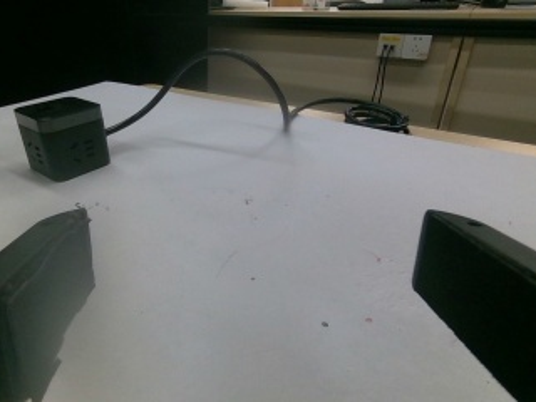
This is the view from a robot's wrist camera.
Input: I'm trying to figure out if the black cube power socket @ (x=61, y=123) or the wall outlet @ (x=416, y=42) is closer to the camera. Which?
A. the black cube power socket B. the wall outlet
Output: A
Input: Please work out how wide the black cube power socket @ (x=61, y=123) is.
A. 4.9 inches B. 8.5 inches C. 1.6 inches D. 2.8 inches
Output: D
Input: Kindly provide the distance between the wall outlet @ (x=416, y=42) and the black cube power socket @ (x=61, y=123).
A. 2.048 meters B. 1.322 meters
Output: B
